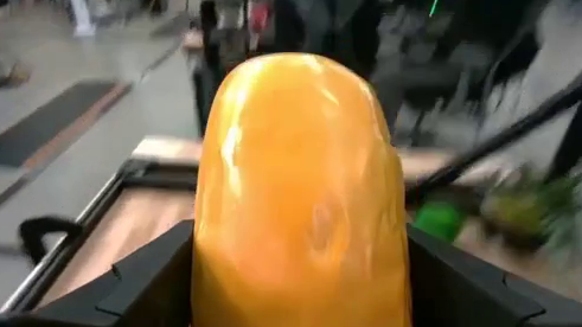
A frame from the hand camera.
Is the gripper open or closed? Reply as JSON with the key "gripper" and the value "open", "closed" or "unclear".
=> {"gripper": "unclear"}
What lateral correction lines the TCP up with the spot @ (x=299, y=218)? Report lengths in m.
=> Should be 0.003 m to the left.
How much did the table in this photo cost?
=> Can't tell from a photo
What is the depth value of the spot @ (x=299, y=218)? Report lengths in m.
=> Its depth is about 0.082 m.
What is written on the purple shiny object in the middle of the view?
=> The shiny object in the middle is orange, not purple, and no writing is visible on it.
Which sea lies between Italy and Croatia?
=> The Adriatic Sea
